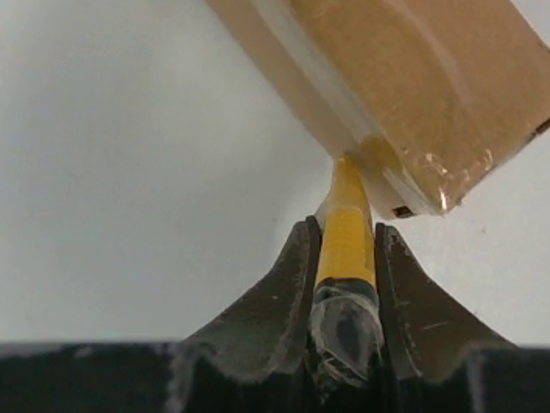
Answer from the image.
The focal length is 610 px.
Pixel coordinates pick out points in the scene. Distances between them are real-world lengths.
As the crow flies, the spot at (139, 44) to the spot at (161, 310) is 10 centimetres.
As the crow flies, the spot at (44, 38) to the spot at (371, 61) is 15 centimetres.
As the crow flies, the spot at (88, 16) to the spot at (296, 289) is 18 centimetres.
